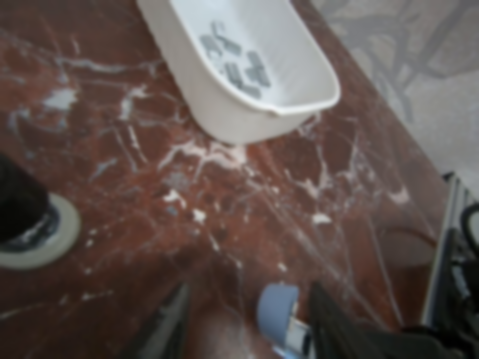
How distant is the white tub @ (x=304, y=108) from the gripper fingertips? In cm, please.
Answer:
13.3
